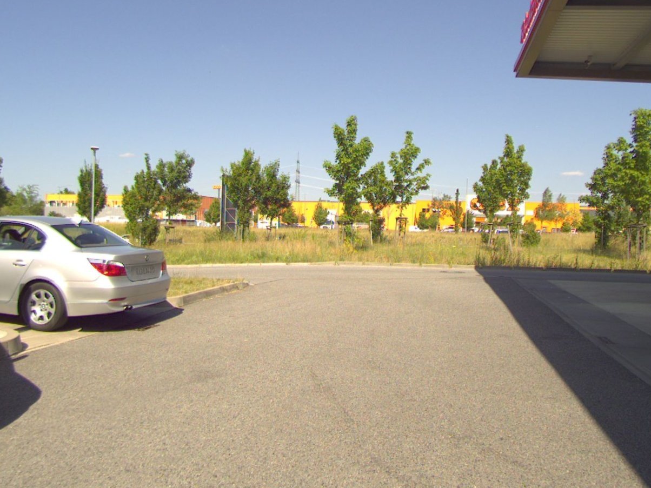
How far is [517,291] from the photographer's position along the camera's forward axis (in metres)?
12.1

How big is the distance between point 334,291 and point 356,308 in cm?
212

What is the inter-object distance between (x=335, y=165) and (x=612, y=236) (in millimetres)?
17006

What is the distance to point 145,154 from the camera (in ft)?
93.8

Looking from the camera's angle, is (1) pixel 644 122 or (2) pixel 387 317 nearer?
(2) pixel 387 317

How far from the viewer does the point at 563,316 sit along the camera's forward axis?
8.89 metres

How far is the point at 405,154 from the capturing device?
28687 millimetres

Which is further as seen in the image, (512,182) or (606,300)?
(512,182)

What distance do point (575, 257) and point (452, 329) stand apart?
17583 millimetres

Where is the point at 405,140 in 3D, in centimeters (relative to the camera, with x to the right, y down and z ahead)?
(424, -530, 2856)

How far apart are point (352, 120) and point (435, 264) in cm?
900

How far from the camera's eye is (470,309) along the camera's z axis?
9421 mm

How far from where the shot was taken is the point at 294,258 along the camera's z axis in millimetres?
22060

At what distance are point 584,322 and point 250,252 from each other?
1649 cm

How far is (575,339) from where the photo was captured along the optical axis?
726cm

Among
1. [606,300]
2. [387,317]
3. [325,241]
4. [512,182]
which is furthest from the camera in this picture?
[325,241]

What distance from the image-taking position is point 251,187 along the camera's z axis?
3023cm

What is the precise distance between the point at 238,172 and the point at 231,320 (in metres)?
22.7

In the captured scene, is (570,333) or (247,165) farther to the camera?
(247,165)

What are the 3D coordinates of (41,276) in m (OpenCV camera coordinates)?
(-3.65, 0.40, 6.67)

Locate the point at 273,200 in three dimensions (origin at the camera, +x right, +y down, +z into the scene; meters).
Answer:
(-3.53, -2.82, 35.45)

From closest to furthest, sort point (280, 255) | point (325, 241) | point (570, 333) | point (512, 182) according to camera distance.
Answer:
point (570, 333) → point (280, 255) → point (512, 182) → point (325, 241)

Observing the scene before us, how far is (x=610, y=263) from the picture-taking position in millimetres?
19490
